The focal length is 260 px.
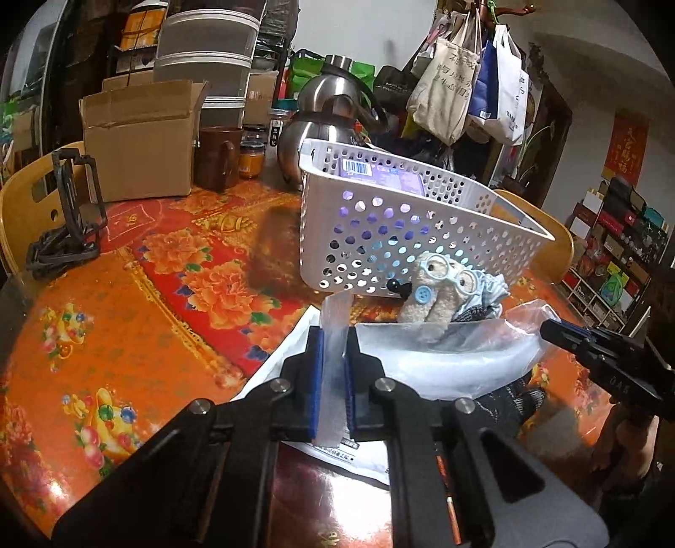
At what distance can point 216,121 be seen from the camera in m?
0.440

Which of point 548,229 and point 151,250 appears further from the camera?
point 548,229

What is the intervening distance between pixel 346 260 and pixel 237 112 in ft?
1.595

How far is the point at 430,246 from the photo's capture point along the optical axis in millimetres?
213

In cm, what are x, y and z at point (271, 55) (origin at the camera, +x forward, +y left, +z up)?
(69.1, 21.7, 76.5)

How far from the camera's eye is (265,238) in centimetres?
32.5

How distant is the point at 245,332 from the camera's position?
20.3cm

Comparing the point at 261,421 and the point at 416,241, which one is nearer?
the point at 261,421

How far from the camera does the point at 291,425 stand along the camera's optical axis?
64 mm

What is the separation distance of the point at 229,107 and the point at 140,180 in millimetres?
253

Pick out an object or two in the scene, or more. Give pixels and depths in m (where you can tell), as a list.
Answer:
- clear plastic bag [447,358]
- steel kettle [329,114]: 0.397 m
- cardboard box [139,148]: 0.295 m
- white perforated basket [405,228]: 0.201 m
- brown mug [217,158]: 0.394 m
- orange floral cloth [127,337]: 0.160 m

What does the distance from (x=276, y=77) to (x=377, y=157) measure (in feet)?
2.381

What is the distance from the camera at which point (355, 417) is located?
0.068m

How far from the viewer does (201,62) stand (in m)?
0.336

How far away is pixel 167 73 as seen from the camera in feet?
1.085

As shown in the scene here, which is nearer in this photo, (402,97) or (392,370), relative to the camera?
(392,370)

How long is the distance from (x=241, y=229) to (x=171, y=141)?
0.639ft

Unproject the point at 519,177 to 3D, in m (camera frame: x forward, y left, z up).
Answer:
(1.751, -1.666, 0.791)
